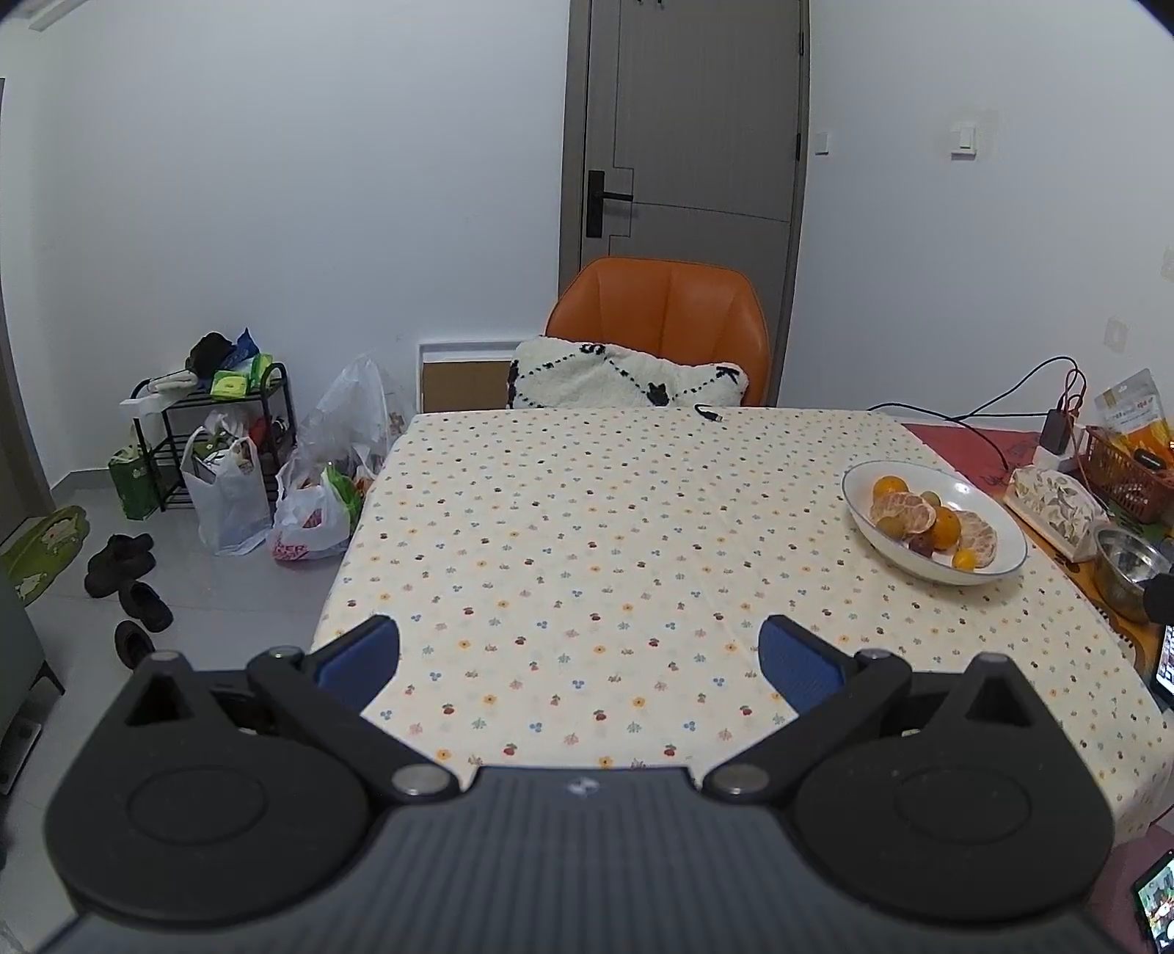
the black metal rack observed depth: 174.1 centimeters
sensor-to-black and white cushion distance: 104.3 centimeters
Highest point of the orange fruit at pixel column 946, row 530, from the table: 4.1 centimeters
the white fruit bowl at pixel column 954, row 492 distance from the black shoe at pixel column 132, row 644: 175.3 centimeters
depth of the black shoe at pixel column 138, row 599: 117.3 centimeters
